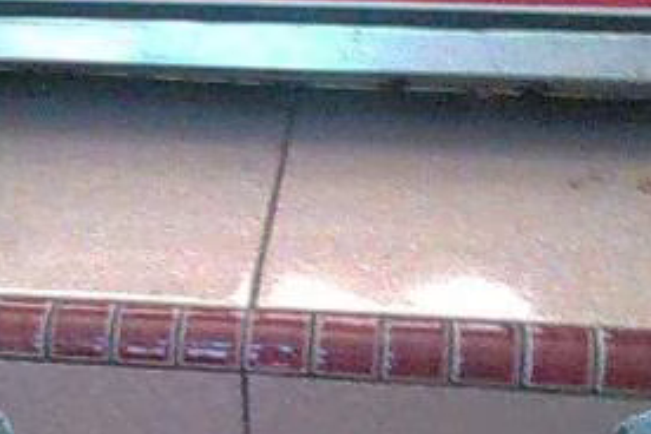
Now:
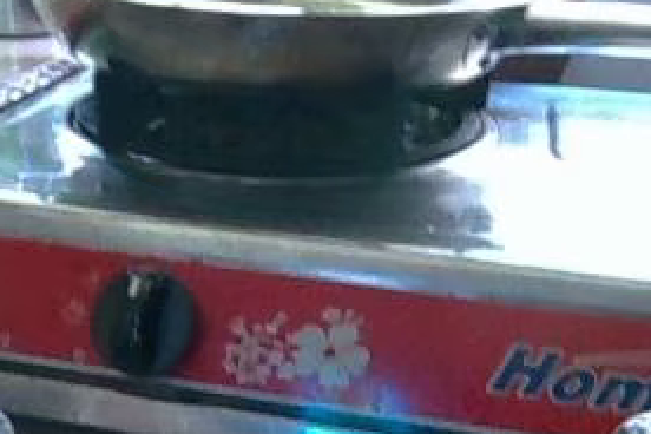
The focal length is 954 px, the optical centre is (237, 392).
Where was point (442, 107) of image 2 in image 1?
out of view
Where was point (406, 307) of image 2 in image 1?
out of view
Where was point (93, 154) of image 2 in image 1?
out of view
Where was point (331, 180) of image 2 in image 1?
out of view
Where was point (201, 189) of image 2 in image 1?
out of view
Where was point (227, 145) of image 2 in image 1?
out of view
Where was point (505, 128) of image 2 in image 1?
out of view
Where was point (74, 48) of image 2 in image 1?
out of view
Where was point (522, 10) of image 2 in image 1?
out of view
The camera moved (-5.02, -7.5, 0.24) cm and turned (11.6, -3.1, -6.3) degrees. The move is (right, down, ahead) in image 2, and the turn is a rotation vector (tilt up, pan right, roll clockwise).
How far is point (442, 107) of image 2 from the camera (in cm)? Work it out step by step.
In image 1: out of view, so can't triangulate
Estimated depth ~ 43.7 cm
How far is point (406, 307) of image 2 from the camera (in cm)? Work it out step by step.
In image 1: out of view, so can't triangulate
Estimated depth ~ 34.2 cm
